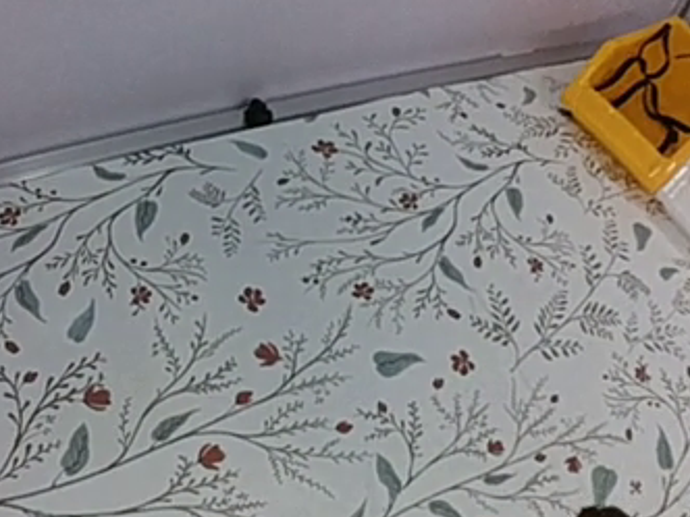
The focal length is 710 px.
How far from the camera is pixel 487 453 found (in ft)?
1.395

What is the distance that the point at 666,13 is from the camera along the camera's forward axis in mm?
777

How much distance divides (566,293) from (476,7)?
0.271 meters

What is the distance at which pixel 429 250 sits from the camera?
504 millimetres

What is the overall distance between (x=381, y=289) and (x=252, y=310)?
8.9 cm

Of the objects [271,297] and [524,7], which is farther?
[524,7]

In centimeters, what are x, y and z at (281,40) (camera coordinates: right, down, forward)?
(-4.7, -16.8, 52.6)

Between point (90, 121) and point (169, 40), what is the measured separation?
0.289 feet

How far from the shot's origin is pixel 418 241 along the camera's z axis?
506 millimetres

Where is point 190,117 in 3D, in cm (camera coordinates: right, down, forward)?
(-12.1, -11.1, 53.9)

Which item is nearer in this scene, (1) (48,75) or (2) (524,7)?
(1) (48,75)

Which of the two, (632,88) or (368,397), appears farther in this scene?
(632,88)

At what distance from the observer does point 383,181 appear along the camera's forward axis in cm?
53.0

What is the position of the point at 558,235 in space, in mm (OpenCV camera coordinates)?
(167, -16, 539)

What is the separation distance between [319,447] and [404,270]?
0.468ft

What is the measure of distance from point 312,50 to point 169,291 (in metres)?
0.236

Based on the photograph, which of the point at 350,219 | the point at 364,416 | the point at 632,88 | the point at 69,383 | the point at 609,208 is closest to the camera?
the point at 69,383

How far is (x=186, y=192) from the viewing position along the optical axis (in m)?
0.484

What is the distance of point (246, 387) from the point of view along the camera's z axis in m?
0.415

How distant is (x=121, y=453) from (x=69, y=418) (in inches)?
1.46

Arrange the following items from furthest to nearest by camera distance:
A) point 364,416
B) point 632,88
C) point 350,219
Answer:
point 632,88
point 350,219
point 364,416

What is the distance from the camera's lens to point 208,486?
377mm

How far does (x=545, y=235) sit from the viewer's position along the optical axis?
21.08 inches
